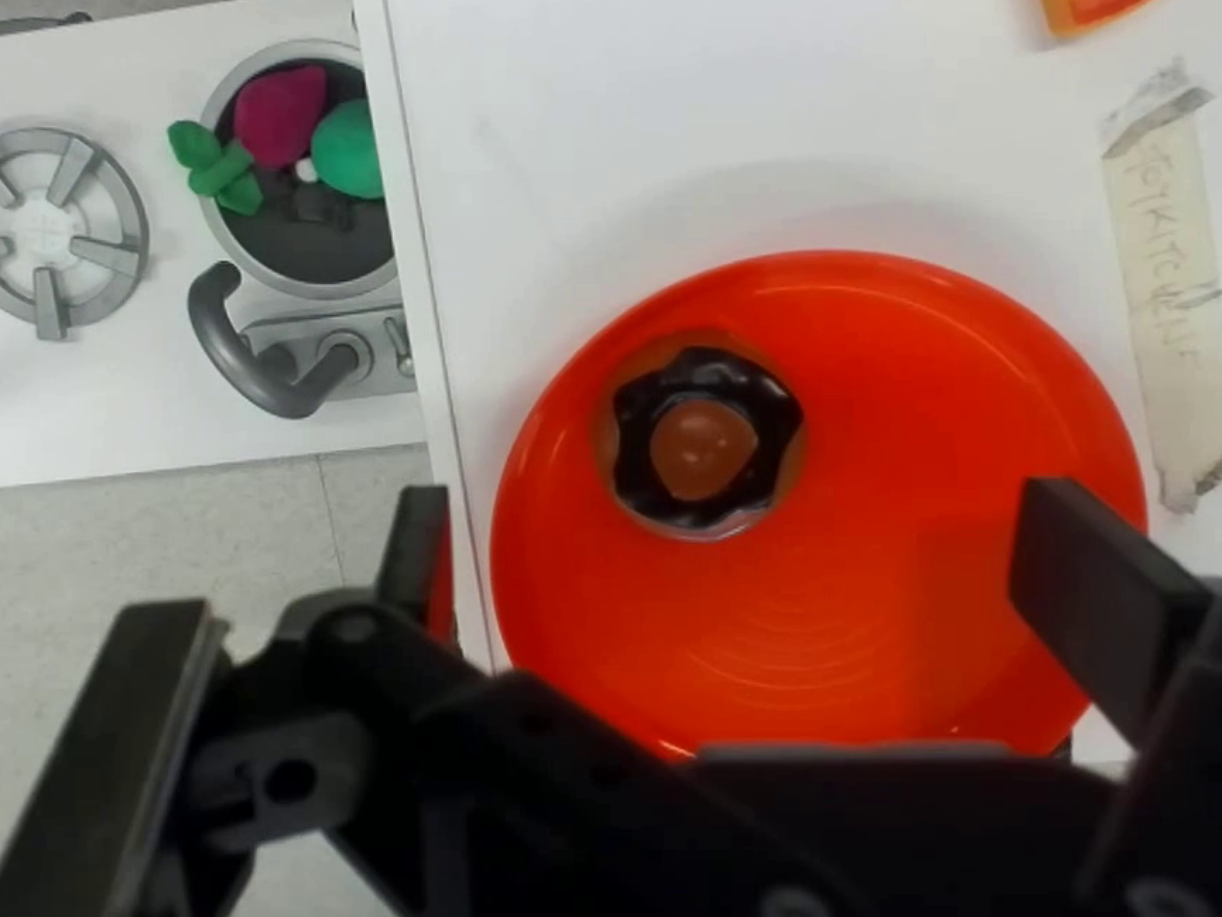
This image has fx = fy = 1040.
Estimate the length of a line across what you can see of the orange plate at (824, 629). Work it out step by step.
Physical span ≈ 17.8 cm
Opposite edges: (497, 503), (1143, 501)
Span in pixels = √((1143 - 497)² + (503 - 501)²) = 646 px
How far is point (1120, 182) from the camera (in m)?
0.283
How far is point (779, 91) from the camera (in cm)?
28.6
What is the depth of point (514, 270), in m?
0.307
